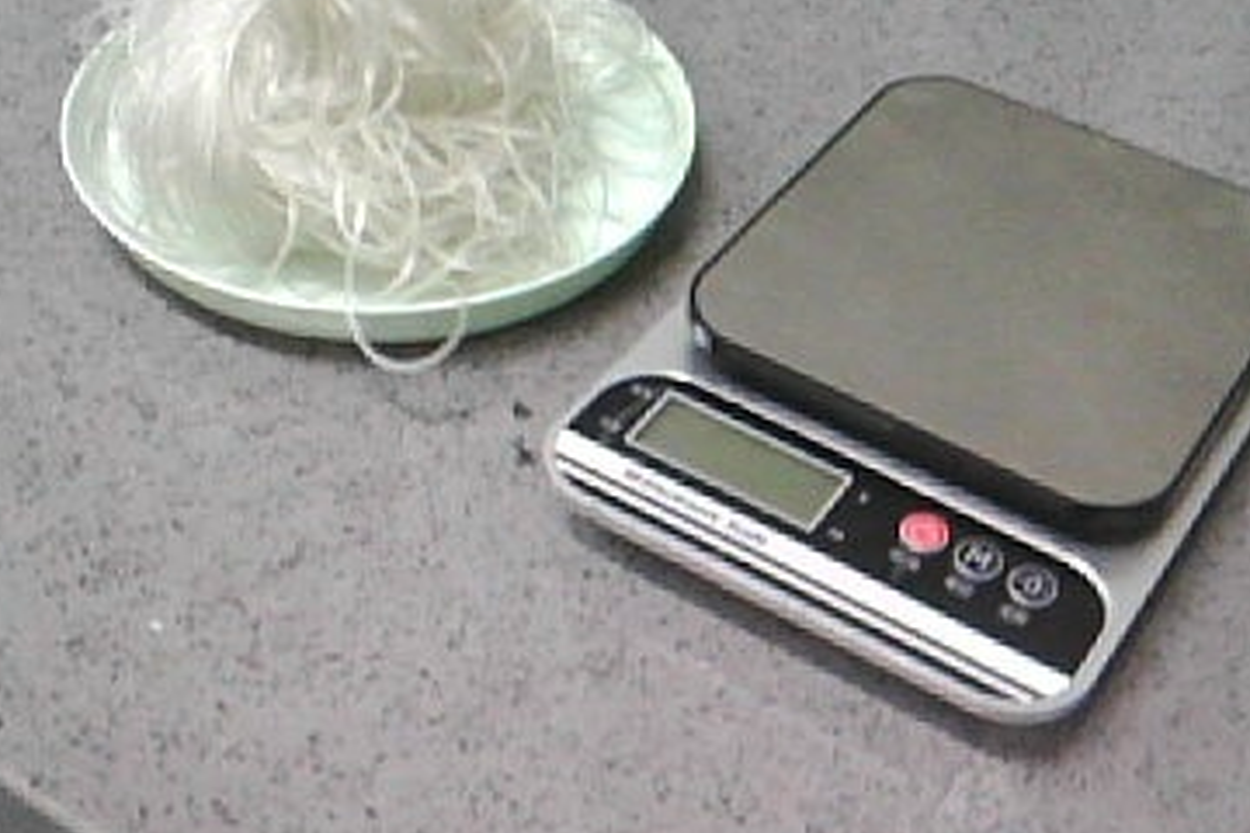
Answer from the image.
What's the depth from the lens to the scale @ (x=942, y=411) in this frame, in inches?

17 inches

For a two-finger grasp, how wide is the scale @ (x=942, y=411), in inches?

5 inches

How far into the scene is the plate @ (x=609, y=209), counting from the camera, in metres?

0.49 metres

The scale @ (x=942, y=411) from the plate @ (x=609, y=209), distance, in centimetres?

13 centimetres

